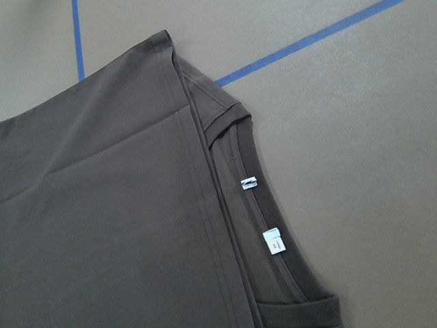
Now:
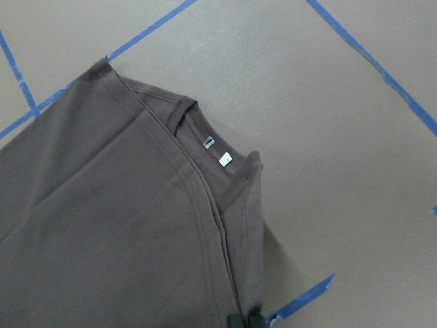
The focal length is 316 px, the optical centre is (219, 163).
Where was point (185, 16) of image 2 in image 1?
[301, 60]
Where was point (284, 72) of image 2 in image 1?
out of view
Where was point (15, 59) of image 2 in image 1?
[85, 73]
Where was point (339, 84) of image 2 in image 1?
out of view
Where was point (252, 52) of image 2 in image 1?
[399, 144]
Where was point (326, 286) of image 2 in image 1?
out of view
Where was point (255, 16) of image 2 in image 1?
[418, 83]
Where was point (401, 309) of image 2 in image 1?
out of view
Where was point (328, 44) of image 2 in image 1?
out of view
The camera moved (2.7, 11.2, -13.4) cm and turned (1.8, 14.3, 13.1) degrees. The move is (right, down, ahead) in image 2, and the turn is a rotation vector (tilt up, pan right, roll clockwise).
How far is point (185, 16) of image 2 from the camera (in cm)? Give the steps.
Same point in image 1: (301, 60)
Lens distortion: small
Without the rotation = (301, 60) rotated by (-1.8, -14.3, -13.1) degrees = (197, 67)
Shift in y = 67 - 16 = 51 px
Pixels from centre = 67 - 163 = -96 px
Depth = (focal length × move down - pixels from centre × move ahead) / shift = (316 × 11.2 - (-96) × (-13.4)) / 51 = (3539.2 - 1286.4) / 51 = 2252.8 / 51 = 44.2 cm
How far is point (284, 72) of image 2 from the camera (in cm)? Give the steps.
Same point in image 1: out of view, so can't triangulate
Estimated depth ≈ 39.0 cm
